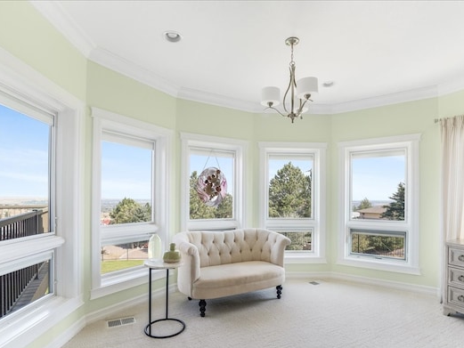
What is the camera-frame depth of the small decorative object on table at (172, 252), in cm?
286.7
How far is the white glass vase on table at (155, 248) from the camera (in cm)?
297.7
